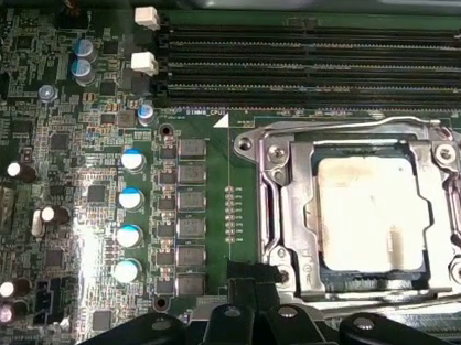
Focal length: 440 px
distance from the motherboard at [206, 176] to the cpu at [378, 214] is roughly 6.9 cm
